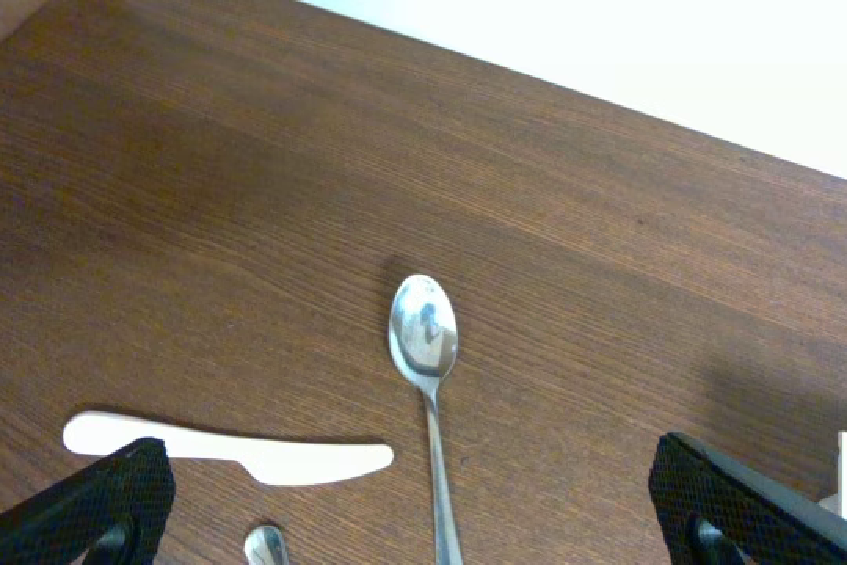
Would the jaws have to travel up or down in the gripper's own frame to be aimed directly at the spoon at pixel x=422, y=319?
Move down.

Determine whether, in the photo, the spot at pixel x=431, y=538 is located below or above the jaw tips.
In the photo, the spot at pixel x=431, y=538 is below the jaw tips.

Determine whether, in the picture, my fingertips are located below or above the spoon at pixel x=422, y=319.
The fingertips appear below the spoon at pixel x=422, y=319 in the picture.

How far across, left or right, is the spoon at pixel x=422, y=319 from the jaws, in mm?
I'd say 4 millimeters right.

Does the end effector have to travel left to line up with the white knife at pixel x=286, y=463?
Yes

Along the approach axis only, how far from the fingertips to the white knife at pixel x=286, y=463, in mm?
About 134 millimeters along the axis.

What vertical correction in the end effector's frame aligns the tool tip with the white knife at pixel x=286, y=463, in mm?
Go 137 millimeters down.

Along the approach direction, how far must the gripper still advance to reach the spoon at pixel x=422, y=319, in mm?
Approx. 186 millimeters.

